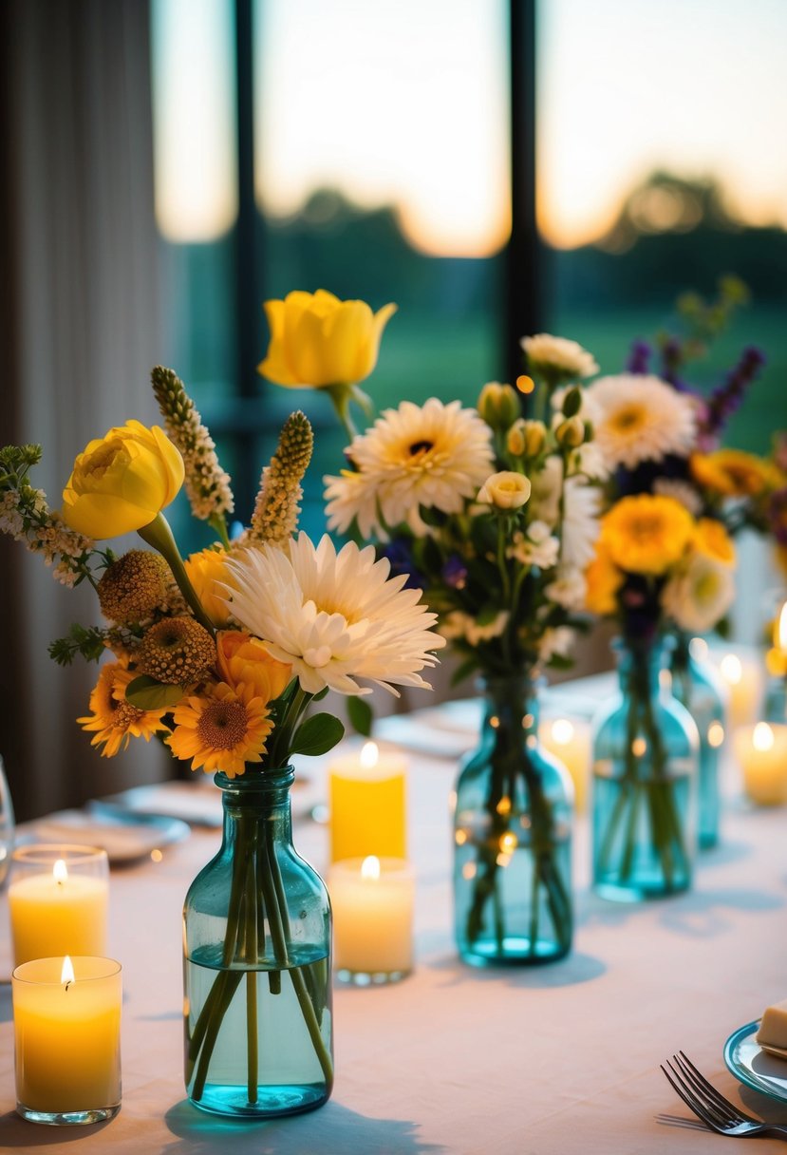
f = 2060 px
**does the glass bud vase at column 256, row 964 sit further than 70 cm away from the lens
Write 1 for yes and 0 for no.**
1

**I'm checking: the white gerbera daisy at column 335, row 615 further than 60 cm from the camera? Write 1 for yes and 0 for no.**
1

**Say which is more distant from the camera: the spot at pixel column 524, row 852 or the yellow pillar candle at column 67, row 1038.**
spot at pixel column 524, row 852

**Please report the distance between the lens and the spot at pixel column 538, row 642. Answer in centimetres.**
119.0

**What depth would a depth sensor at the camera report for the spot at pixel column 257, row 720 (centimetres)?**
90.5

